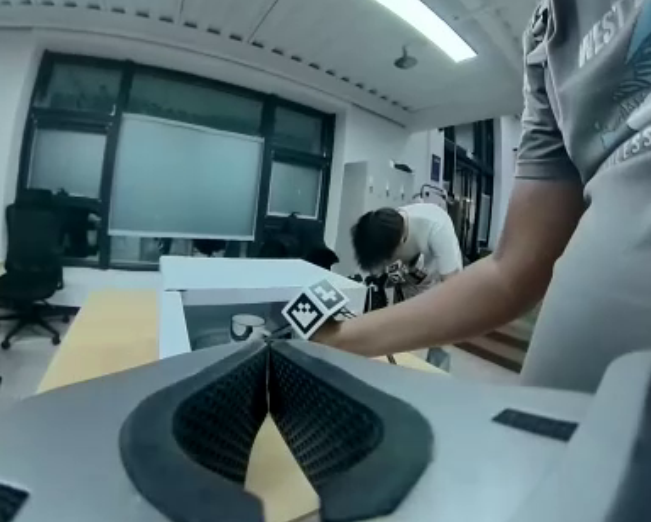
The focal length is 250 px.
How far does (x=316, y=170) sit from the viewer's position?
132.69 inches

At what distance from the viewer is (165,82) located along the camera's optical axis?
196.6cm

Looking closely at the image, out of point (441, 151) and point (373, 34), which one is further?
point (441, 151)

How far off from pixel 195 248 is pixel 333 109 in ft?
8.59

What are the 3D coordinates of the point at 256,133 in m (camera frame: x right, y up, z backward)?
(-0.798, 1.560, -2.778)

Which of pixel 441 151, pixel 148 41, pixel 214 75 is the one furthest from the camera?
pixel 441 151

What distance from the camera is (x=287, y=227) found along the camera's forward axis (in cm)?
148.3

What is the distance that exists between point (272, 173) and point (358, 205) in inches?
44.46

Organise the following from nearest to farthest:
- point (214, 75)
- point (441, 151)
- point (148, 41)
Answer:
point (148, 41)
point (214, 75)
point (441, 151)

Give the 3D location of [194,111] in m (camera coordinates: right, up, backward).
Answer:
(-1.410, 1.655, -2.259)

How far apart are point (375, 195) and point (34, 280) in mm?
3472

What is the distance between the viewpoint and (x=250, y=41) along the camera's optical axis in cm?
204.1

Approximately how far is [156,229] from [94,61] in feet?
6.55

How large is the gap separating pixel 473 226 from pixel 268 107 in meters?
4.72

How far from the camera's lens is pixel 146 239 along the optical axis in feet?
7.73

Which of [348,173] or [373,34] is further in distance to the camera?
[348,173]

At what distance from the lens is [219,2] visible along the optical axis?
1454 millimetres

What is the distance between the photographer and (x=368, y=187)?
2.93 meters

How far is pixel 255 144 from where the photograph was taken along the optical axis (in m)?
2.78

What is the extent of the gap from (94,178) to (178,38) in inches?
66.43

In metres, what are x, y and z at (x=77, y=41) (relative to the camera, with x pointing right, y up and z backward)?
(-2.310, 2.084, -1.151)

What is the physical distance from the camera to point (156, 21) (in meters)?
1.43

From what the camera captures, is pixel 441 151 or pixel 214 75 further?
pixel 441 151
